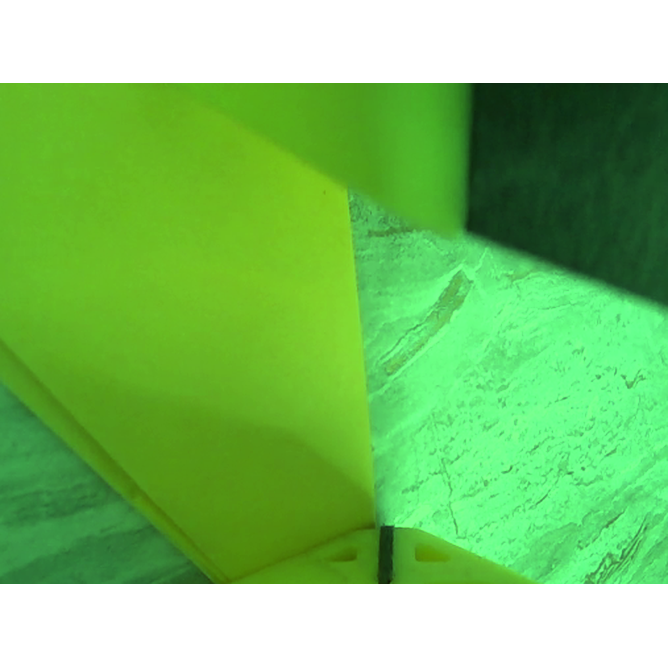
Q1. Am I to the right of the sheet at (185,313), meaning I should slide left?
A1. yep

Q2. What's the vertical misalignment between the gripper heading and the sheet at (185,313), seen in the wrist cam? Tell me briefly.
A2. Should be 50 millimetres up.

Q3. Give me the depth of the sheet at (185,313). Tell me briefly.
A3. Depth: 62 millimetres.

